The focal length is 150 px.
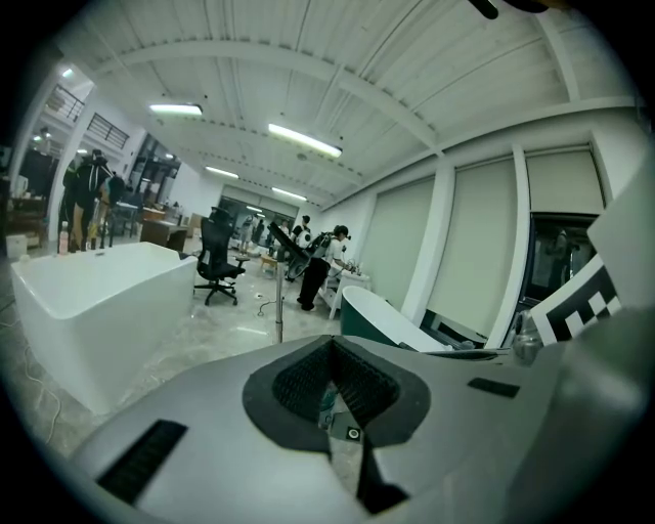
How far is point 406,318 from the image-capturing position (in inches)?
64.93

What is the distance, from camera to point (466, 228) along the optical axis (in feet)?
4.599

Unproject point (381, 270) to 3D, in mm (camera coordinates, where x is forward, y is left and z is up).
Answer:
(2575, -878, -203)

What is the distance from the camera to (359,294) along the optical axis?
195.0cm

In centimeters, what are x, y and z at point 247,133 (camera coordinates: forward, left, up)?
(240.4, 168.6, 255.5)

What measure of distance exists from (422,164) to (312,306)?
9.473 ft

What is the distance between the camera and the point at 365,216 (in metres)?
3.219

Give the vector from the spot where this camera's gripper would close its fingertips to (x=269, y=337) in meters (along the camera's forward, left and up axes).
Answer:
(1.342, 0.638, -0.766)

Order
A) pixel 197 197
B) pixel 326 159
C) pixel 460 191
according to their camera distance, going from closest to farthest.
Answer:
pixel 460 191 < pixel 326 159 < pixel 197 197

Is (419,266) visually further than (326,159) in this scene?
No

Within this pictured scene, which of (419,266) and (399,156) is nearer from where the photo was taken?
(419,266)

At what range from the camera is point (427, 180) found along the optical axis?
2.054m

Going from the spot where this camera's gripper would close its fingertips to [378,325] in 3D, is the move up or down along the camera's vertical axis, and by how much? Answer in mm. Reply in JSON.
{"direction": "down", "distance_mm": 747}

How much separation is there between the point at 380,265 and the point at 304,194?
376.9 centimetres

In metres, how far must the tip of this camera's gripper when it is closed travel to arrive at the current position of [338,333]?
2.124

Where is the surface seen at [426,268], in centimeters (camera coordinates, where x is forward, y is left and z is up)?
(160.5, -110.1, -11.2)

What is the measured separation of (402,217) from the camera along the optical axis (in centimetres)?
241.4

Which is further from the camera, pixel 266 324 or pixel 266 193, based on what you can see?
pixel 266 193

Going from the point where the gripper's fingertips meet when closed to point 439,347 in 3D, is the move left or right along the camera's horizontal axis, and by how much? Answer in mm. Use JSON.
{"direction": "right", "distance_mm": 1006}

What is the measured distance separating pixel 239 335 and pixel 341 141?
3156mm

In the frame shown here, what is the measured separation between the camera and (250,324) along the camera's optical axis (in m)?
1.534

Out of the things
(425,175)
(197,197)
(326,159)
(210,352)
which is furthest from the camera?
(197,197)

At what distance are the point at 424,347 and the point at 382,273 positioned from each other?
1.436 metres

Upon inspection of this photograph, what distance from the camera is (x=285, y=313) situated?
2083mm

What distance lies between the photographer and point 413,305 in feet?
5.325

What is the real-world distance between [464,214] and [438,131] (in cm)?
114.1

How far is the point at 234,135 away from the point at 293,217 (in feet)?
10.387
